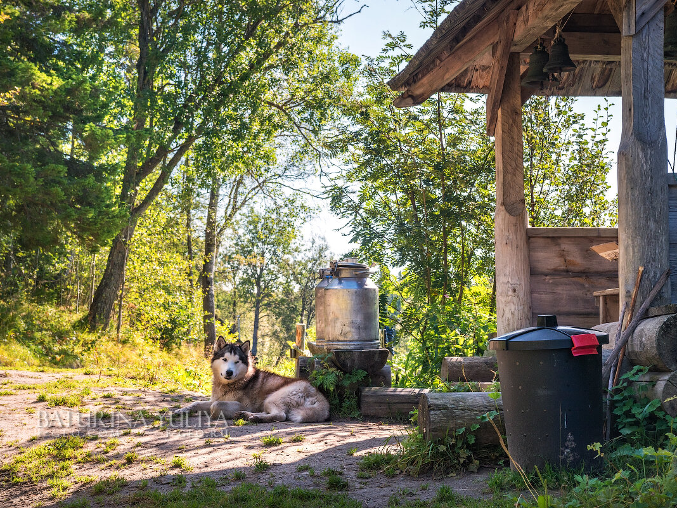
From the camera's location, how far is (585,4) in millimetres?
6506

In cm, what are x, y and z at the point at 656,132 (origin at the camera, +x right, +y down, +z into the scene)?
(249, -95, 438)

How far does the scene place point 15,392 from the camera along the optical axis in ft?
26.1

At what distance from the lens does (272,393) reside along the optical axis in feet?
24.0

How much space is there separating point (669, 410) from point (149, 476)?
3707 mm

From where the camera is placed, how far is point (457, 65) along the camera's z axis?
600cm

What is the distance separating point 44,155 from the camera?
13.7 metres

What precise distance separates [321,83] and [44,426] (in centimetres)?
1381

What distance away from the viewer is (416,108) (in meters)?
9.91

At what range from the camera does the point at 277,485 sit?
394 cm

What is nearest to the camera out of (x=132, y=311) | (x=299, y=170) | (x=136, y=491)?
(x=136, y=491)

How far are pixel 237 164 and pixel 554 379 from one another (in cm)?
1490

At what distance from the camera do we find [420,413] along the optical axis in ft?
14.6

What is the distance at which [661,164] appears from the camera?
4369 millimetres

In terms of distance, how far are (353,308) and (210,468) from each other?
3586 mm

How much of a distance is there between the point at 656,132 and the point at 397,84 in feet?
9.04

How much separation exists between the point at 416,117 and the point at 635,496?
25.8 ft

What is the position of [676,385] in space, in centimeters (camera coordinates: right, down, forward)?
(218, 85, 361)

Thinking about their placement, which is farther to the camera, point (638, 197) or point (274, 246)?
point (274, 246)

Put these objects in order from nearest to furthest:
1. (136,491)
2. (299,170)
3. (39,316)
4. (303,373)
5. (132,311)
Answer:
(136,491) < (303,373) < (39,316) < (132,311) < (299,170)

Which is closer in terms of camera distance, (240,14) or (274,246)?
(240,14)

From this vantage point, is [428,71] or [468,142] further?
[468,142]

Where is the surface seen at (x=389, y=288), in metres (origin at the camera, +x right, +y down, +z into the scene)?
(0.87, 0.60, 9.65)
